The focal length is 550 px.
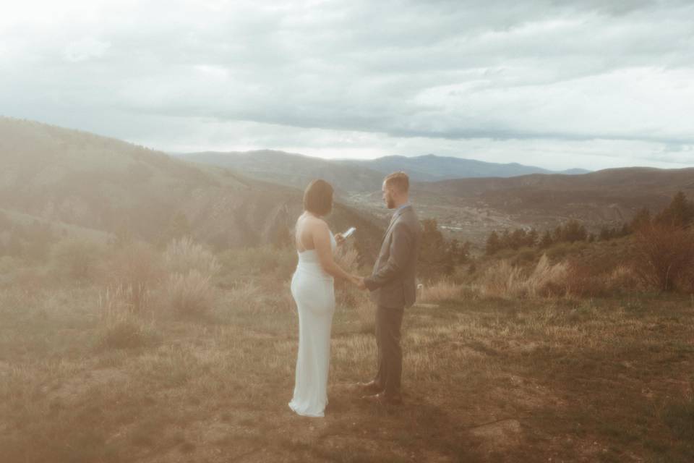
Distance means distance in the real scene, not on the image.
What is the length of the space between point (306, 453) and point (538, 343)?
4626 mm

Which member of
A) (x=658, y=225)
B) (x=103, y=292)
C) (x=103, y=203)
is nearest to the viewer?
(x=103, y=292)

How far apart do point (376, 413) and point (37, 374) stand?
3.79 meters

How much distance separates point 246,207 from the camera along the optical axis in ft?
161

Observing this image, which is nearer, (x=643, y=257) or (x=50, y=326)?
(x=50, y=326)

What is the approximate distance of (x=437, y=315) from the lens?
1023 cm

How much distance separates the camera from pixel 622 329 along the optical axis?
862 centimetres

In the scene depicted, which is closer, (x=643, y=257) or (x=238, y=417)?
(x=238, y=417)

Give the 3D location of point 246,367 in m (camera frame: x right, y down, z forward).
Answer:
(-1.17, 1.59, 6.41)

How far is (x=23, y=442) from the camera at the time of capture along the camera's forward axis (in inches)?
175

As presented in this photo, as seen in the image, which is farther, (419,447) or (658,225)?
(658,225)

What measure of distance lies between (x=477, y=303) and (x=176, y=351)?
674 centimetres

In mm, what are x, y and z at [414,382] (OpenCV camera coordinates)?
(746, 1664, 6059)

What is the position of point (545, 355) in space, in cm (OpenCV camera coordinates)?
(260, 163, 720)

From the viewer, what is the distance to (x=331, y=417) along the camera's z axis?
5035 millimetres

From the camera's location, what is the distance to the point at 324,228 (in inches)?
185

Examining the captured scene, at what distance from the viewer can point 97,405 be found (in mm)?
5176

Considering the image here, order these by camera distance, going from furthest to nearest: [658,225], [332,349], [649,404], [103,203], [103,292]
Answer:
1. [103,203]
2. [658,225]
3. [103,292]
4. [332,349]
5. [649,404]

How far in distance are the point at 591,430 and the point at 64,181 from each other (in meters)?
56.5

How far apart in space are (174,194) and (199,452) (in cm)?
5390

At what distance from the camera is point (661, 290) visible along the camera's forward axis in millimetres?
12305

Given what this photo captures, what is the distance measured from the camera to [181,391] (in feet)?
18.5

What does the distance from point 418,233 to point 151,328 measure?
4.77 m
